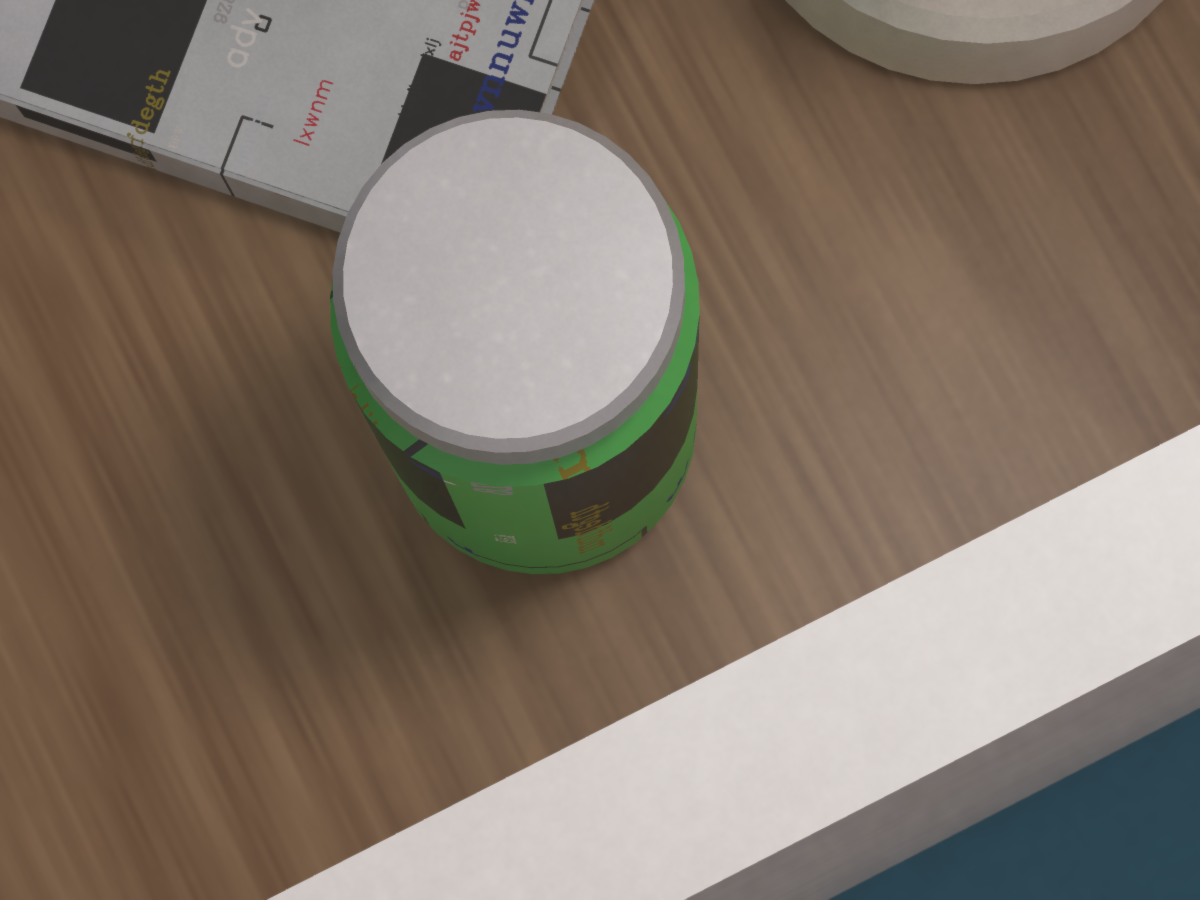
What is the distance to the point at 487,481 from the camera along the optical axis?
49.9cm

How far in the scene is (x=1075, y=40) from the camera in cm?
60.4

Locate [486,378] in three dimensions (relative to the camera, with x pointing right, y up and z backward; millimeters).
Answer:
(-19, 12, -482)

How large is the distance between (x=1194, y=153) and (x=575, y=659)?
0.560ft

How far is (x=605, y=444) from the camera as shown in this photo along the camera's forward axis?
498mm

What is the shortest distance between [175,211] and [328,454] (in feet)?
0.207

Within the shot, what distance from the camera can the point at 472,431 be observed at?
481 millimetres

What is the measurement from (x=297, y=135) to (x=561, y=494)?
134 mm

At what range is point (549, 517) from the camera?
0.533m

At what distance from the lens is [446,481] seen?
50.8 cm

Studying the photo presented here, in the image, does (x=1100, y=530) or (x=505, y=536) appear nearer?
(x=1100, y=530)

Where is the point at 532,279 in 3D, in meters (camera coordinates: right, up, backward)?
(-0.011, 0.028, -0.485)

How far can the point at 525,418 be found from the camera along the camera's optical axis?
481 mm

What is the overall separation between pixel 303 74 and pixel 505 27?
0.044 meters

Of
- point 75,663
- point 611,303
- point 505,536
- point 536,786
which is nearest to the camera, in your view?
point 536,786

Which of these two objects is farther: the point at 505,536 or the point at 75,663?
the point at 75,663

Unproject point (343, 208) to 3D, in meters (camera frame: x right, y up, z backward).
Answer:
(-0.053, 0.050, -0.606)

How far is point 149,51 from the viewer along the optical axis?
0.613 m

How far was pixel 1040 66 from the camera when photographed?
616 millimetres

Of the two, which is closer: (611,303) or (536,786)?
(536,786)

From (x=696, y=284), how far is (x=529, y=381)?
1.58 inches

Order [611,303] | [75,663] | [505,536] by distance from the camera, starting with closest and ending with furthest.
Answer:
[611,303]
[505,536]
[75,663]
